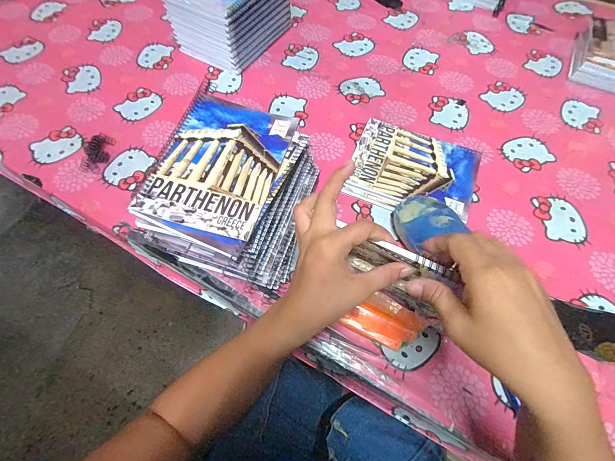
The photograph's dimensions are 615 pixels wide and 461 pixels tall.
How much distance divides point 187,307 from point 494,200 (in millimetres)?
1204

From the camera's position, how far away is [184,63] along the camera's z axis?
0.64 metres

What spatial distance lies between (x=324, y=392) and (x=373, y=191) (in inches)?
13.17

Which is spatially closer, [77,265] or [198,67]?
[198,67]

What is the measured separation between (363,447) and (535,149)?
569mm

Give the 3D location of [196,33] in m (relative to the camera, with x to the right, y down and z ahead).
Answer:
(-0.209, -0.373, 0.583)

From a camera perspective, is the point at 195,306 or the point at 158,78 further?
the point at 195,306

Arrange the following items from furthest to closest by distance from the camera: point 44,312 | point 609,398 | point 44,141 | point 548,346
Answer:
1. point 44,312
2. point 44,141
3. point 609,398
4. point 548,346

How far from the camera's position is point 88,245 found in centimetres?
139.9

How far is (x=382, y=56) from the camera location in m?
0.65

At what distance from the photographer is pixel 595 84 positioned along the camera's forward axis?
60.8 centimetres

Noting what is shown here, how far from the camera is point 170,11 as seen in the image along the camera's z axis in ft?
1.89

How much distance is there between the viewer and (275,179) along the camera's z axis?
1.267 feet

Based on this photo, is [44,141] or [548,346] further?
[44,141]

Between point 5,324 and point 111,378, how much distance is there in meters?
0.47

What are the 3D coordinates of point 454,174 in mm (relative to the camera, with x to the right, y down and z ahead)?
(239, -91, 500)

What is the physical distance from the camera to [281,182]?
0.39 m

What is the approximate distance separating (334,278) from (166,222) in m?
0.21

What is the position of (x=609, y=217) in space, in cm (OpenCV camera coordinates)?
(47.3, -2.1, 48.2)

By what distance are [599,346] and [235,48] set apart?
730 mm

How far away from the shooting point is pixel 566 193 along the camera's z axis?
49.9 cm

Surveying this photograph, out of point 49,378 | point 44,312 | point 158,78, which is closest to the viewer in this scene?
point 158,78

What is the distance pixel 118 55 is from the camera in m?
0.64
